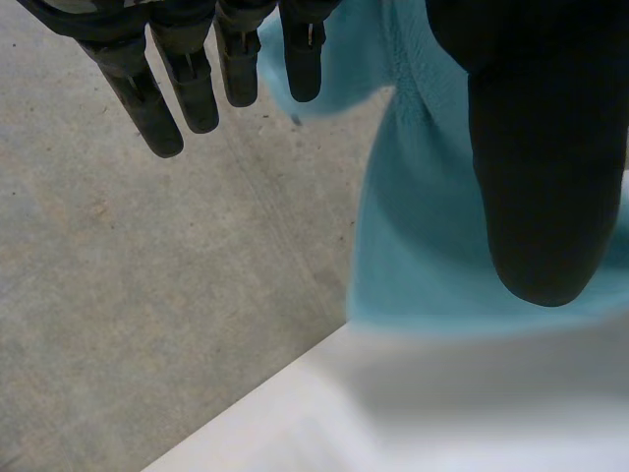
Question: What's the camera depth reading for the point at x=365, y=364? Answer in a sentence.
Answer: The camera is 63.8 centimeters from the point at x=365, y=364.

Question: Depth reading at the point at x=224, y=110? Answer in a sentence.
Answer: I'd say 67.5 centimeters.

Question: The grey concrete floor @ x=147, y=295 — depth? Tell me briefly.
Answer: Looks like 63.9 centimeters.

